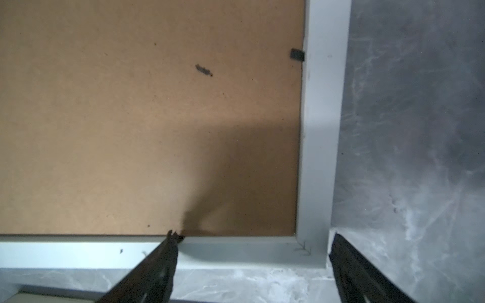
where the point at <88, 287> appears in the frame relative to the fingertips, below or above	below
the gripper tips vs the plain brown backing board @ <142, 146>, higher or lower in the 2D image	lower
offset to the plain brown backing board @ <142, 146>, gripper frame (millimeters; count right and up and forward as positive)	[-61, 45, 23]
